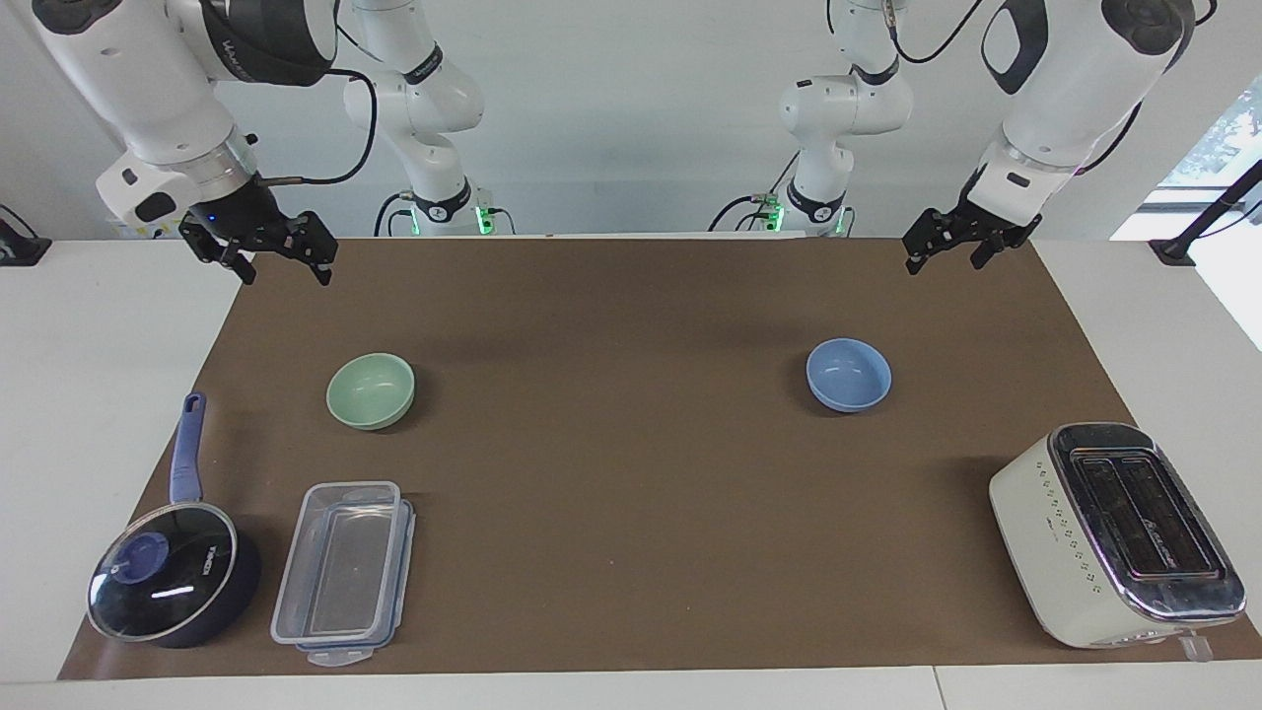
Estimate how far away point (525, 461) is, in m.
0.95
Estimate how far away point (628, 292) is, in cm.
116.6
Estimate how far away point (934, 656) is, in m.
0.80
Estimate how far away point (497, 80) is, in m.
1.61
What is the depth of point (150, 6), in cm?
46.5
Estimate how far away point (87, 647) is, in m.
0.79
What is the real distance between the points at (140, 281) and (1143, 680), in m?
1.74
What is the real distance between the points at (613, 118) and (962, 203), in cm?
122.7
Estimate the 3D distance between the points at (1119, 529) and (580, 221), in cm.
164.4
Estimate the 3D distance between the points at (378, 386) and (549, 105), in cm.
101.4
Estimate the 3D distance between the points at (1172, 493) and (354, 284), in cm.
131.5
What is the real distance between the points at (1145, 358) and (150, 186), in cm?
148.8
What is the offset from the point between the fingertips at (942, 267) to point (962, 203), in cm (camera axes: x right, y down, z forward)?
-3.1, -5.8, -10.6
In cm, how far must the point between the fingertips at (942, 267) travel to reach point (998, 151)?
20.8
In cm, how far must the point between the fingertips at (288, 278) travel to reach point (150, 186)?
20.8
